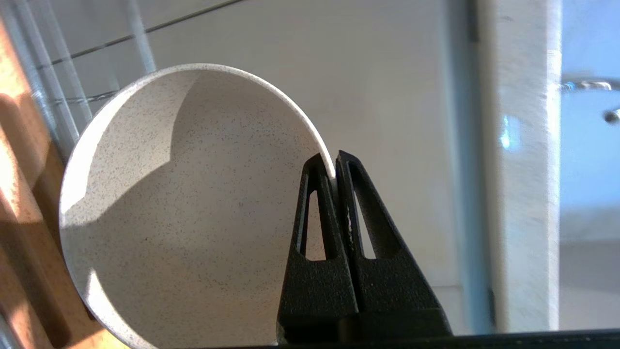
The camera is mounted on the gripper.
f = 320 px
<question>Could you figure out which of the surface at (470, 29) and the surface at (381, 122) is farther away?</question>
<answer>surface at (381, 122)</answer>
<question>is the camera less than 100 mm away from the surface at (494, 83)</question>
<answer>No.</answer>
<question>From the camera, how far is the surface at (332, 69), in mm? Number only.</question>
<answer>290</answer>
